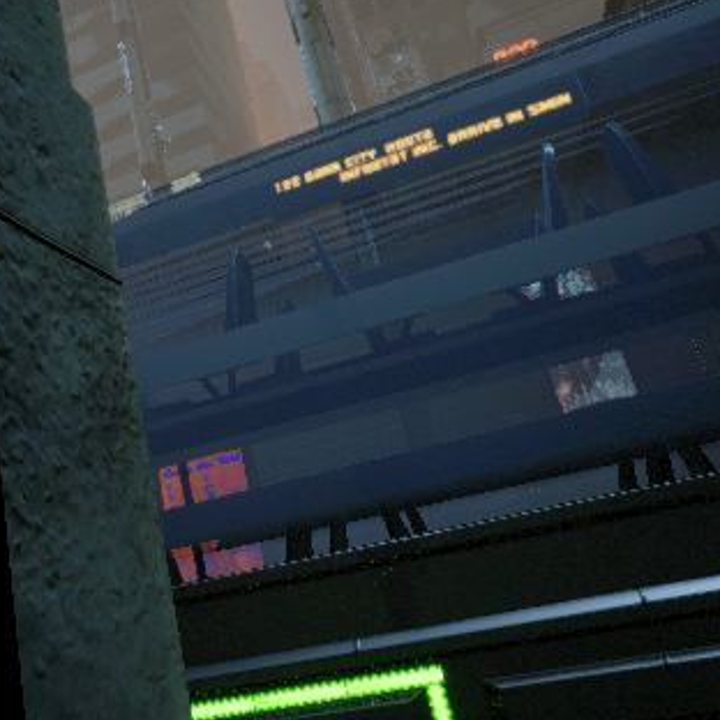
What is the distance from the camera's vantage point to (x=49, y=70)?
2045mm

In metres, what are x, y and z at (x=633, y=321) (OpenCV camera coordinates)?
(1.62, -0.25, 4.95)

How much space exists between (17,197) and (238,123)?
58.7 meters

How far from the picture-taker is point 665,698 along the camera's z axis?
364cm

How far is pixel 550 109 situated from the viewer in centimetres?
444

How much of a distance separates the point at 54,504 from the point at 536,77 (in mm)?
4890

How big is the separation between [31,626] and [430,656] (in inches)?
110

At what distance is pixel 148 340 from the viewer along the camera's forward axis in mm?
31385

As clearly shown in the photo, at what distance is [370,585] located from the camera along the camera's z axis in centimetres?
393

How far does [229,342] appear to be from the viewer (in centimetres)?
455

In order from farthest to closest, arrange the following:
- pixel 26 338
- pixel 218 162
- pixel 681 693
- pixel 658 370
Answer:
pixel 218 162 > pixel 658 370 > pixel 681 693 > pixel 26 338

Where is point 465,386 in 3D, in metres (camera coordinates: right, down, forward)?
(0.69, 0.18, 5.54)

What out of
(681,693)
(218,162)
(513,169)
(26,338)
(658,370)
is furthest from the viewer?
(218,162)

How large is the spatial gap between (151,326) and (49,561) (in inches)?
1243

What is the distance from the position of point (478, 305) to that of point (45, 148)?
2738cm

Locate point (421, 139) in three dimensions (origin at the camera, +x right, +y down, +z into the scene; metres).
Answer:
(0.33, -1.34, 4.54)

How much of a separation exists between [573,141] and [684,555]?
3862 cm

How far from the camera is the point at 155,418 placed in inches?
195

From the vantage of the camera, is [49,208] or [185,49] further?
[185,49]

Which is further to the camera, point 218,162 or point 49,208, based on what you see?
point 218,162

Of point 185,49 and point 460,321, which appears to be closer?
point 460,321

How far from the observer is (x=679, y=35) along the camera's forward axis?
5.31 meters

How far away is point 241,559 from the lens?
2845 centimetres
